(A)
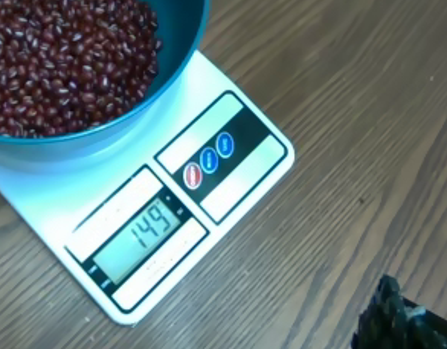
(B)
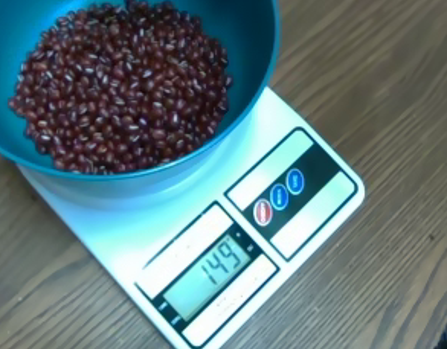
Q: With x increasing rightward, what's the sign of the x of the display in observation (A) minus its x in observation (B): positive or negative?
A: negative
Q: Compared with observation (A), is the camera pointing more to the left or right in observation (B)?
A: left
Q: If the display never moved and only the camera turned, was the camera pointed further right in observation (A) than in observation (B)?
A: yes
